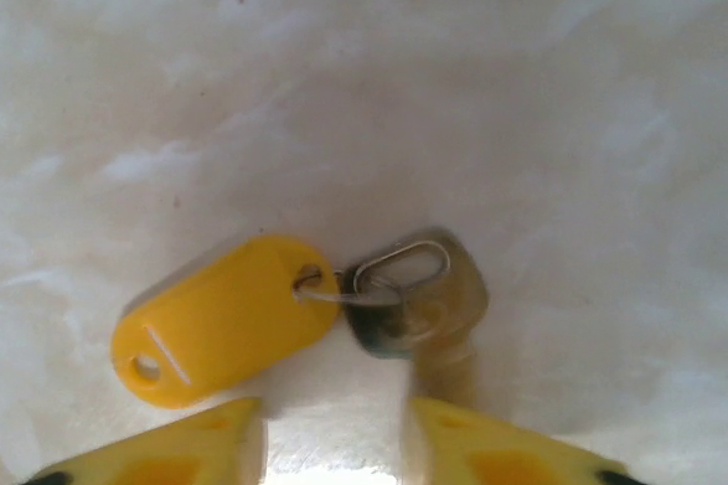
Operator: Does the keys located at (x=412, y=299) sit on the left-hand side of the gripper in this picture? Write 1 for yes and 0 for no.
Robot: 0
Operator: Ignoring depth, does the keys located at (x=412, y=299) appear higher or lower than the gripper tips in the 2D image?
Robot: higher
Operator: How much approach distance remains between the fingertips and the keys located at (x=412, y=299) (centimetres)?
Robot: 0.6
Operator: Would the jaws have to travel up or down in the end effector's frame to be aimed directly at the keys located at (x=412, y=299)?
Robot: up
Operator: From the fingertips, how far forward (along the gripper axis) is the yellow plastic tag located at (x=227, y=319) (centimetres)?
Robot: 0.6
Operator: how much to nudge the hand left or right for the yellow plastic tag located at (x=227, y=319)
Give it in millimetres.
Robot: 20 left
